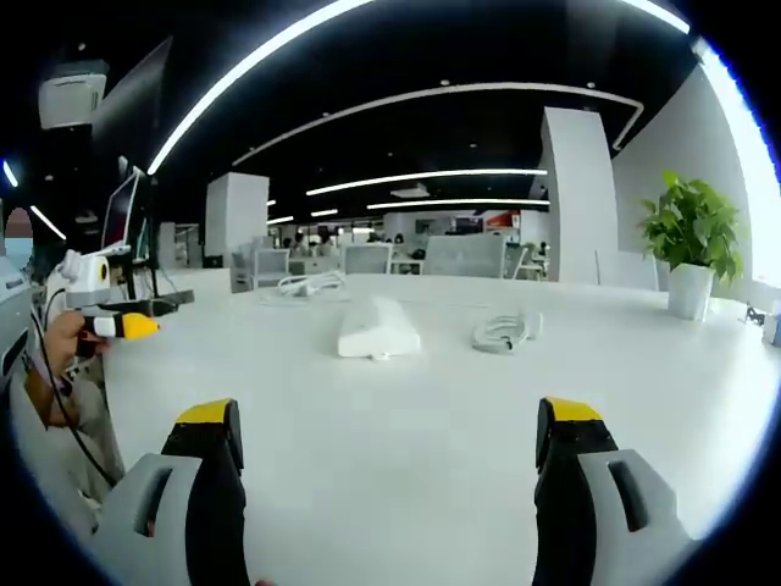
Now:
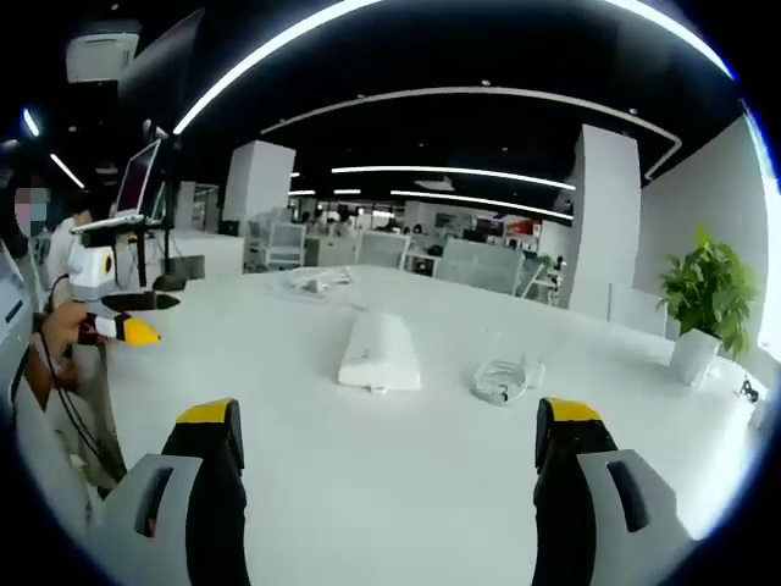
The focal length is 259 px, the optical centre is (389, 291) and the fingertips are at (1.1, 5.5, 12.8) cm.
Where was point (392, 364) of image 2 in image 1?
[391, 328]
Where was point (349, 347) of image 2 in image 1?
[345, 324]
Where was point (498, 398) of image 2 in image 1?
[502, 347]
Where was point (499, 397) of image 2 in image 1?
[503, 346]
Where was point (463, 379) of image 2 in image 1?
[462, 339]
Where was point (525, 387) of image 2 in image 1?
[525, 337]
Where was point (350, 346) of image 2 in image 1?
[346, 323]
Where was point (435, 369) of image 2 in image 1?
[433, 335]
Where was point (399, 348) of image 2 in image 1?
[396, 318]
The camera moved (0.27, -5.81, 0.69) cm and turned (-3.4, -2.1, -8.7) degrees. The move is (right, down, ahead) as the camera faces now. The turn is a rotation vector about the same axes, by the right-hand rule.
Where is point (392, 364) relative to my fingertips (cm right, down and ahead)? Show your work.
Match in image 1: (391, 328)
Lens distortion: small
Corrected for the turn = (391, 328) rotated by (3.4, 2.1, 8.7) degrees = (396, 313)
Shift in y = 313 - 364 = -51 px
Pixels from centre = 313 - 291 = 22 px
Depth = (focal length * move down - pixels from centre * move ahead) / shift = (259 * (-5.81) - 22 * 0.69) / (-51) = (-1504.79 - 15.18) / (-51) = -1519.97 / (-51) = 29.8 cm
Right of the camera ≈ 0.4 cm
Down from the camera ≈ 8.6 cm
Offset = (right, down, depth) - fingertips = (0.4, 8.6, 29.8) - (1.1, 5.5, 12.8) = (-0.7, 3.1, 17.0) cm
Between the fingers? no
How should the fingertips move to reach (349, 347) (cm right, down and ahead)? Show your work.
Match in image 1: (345, 324)
Lens distortion: small
Corrected for the turn = (345, 324) rotated by (3.4, 2.1, 8.7) degrees = (352, 302)
Shift in y = 302 - 347 = -45 px
Pixels from centre = 302 - 291 = 11 px
Depth = (focal length * move down - pixels from centre * move ahead) / shift = (259 * (-5.81) - 11 * 0.69) / (-45) = (-1504.79 - 7.59) / (-45) = -1512.38 / (-45) = 33.6 cm
Right of the camera ≈ -5.3 cm
Down from the camera ≈ 7.4 cm
Offset = (right, down, depth) - fingertips = (-5.3, 7.4, 33.6) - (1.1, 5.5, 12.8) = (-6.4, 1.9, 20.8) cm
Between the fingers? no
